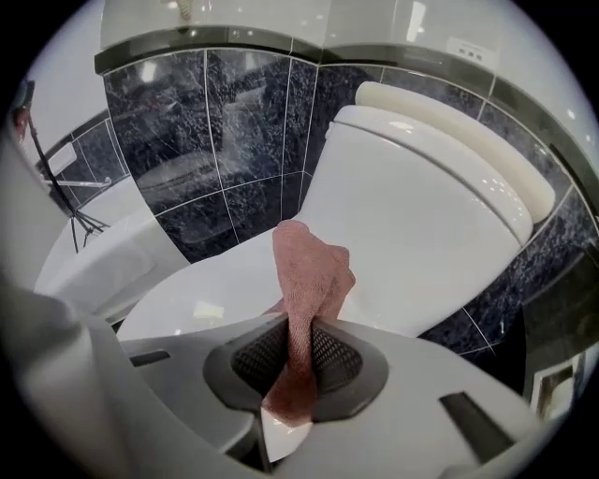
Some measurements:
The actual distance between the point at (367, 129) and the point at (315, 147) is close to 37.1 cm.
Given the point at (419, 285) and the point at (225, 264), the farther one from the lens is the point at (225, 264).
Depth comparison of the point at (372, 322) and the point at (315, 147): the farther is the point at (315, 147).
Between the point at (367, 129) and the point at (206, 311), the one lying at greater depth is the point at (206, 311).
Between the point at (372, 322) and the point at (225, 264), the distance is 31.3 cm.
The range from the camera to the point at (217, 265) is 24.5 cm.
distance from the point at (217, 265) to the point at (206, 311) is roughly 8.7 cm
